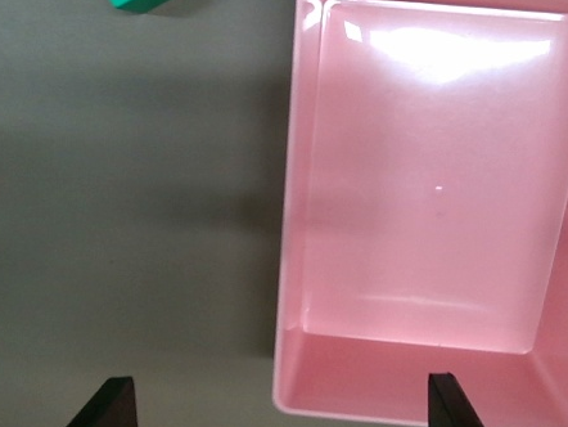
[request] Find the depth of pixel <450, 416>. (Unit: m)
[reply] about 0.12 metres
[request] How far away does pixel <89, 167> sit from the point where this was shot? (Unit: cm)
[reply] about 45 centimetres
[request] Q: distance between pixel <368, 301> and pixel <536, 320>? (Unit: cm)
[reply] about 15 centimetres
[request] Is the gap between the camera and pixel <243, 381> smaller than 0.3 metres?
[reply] no
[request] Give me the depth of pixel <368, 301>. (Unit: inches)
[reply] about 18 inches
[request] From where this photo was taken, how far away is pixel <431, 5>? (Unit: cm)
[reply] about 37 centimetres
